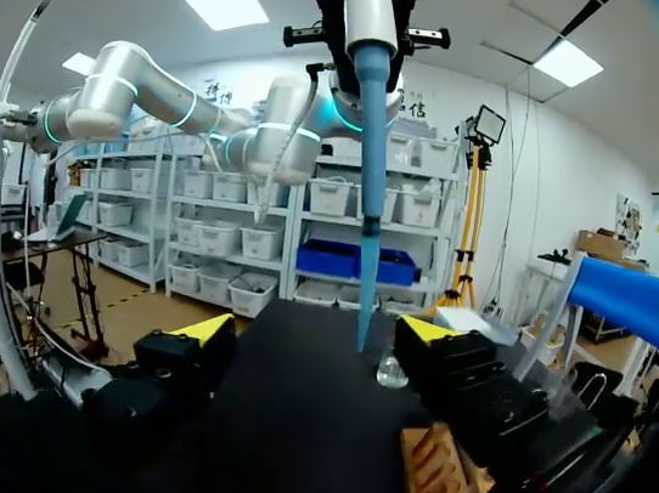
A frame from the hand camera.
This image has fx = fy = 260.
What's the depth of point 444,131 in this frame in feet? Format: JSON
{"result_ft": 6.9}
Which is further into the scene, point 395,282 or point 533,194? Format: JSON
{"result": "point 533,194"}
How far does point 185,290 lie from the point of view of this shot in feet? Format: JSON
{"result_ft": 6.6}
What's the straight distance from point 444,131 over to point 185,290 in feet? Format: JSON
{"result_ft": 9.2}
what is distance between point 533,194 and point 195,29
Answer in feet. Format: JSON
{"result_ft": 12.7}
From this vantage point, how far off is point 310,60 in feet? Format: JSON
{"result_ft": 7.0}
